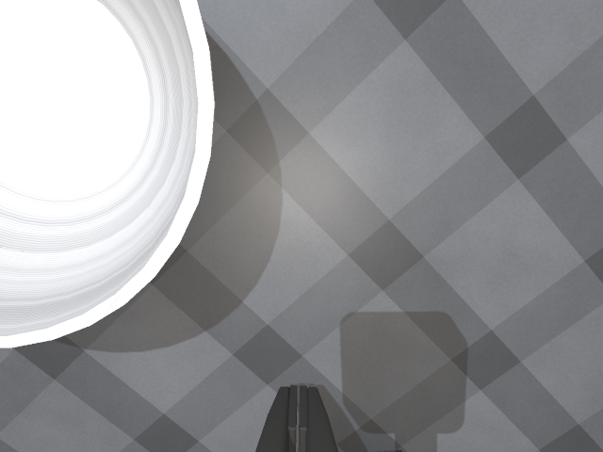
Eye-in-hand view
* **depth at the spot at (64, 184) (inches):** 4.7
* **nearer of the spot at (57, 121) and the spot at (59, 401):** spot at (57, 121)
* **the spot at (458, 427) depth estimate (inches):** 5.9
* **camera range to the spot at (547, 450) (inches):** 6.0
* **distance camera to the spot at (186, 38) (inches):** 3.4
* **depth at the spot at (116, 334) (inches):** 5.5
